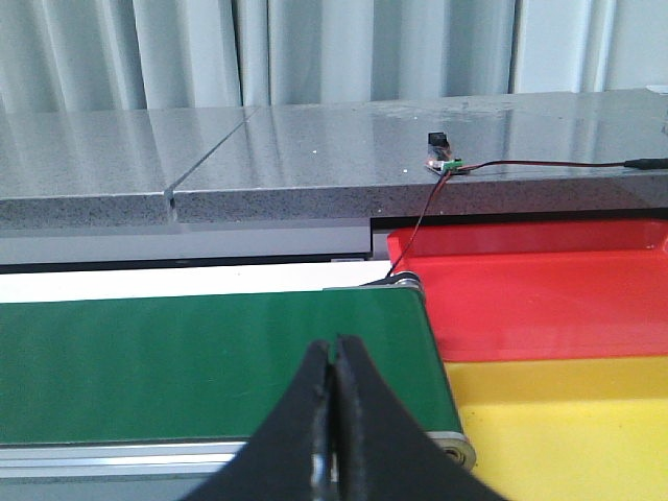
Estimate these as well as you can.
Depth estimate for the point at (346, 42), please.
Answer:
Around 1.147 m.
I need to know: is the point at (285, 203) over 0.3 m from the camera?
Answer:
Yes.
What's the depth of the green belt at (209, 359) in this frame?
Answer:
Around 0.328 m.
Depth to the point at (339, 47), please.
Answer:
Around 1.155 m.
